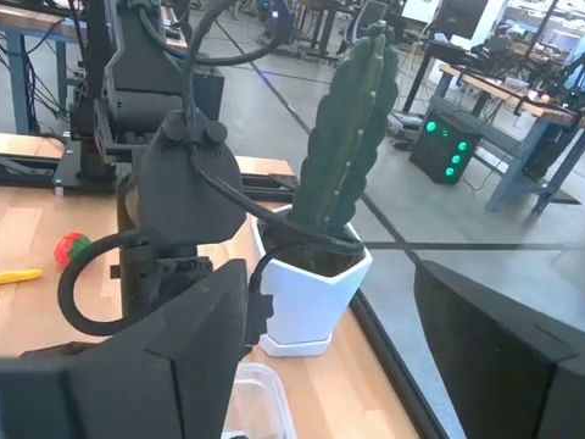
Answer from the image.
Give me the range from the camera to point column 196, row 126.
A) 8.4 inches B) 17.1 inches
A) 8.4 inches
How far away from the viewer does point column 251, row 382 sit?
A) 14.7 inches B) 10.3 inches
A) 14.7 inches
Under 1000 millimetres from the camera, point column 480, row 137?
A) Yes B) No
B) No
